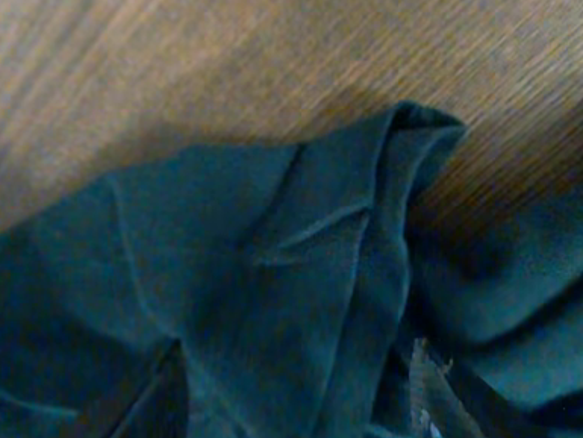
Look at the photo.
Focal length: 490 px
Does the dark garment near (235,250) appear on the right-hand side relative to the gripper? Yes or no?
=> No
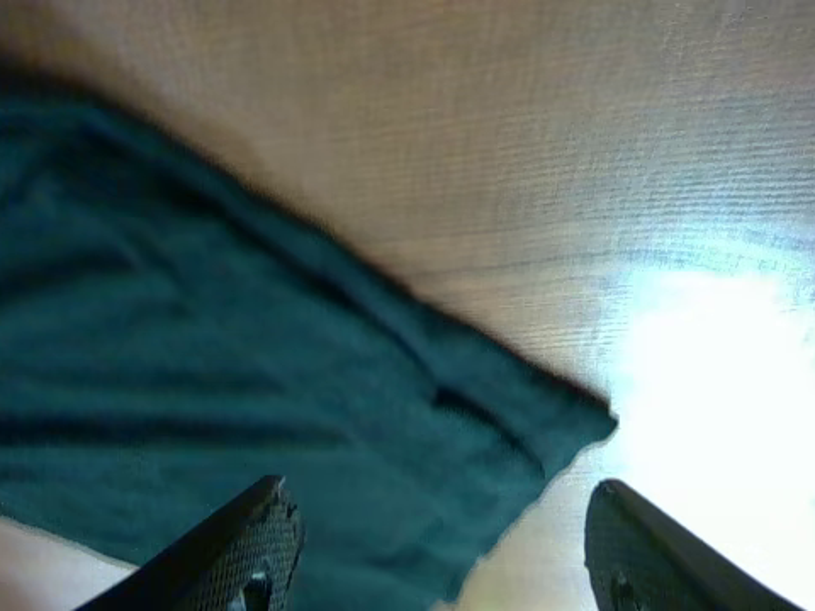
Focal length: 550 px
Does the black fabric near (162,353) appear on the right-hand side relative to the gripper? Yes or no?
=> No
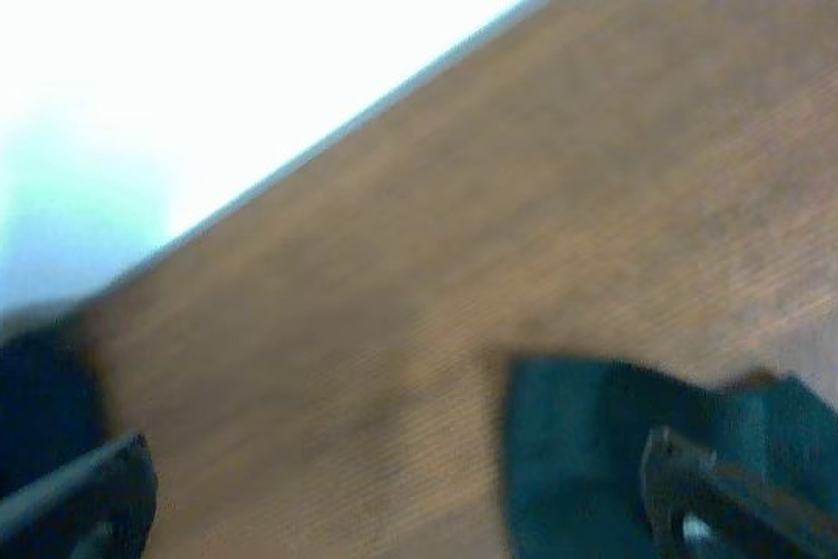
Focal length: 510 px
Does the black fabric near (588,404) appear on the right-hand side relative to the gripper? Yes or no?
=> Yes
